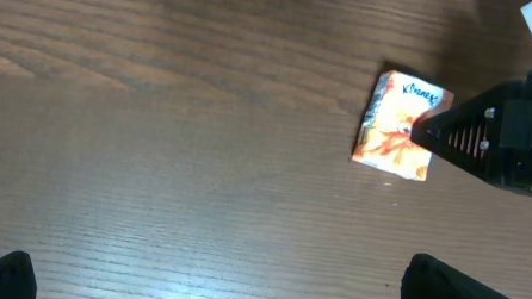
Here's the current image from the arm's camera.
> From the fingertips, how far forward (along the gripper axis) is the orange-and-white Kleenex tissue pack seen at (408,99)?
Roughly 21.5 centimeters.
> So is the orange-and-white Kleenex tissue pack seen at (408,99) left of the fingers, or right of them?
Pretty sure it's right.
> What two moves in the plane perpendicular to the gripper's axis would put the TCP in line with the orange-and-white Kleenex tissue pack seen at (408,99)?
It's 15.0 centimeters to the right and 3.4 centimeters down in the gripper's frame.
